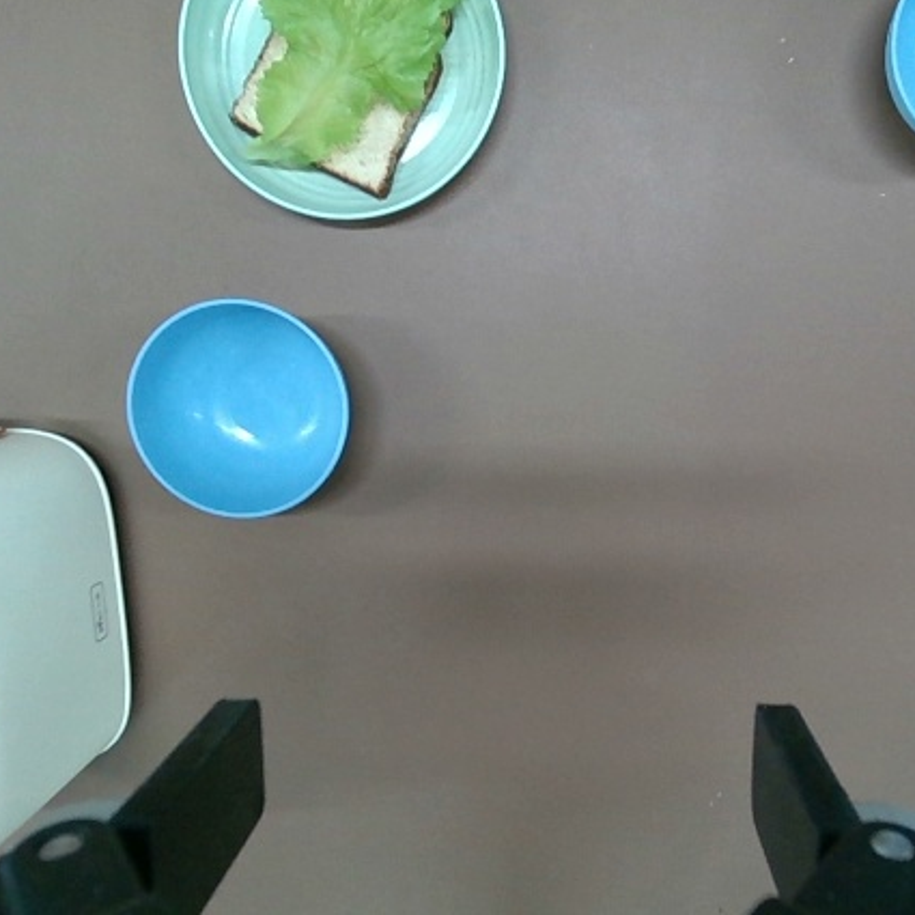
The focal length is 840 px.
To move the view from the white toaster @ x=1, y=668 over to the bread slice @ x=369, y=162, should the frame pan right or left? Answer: right
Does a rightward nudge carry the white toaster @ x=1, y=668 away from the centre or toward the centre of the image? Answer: toward the centre
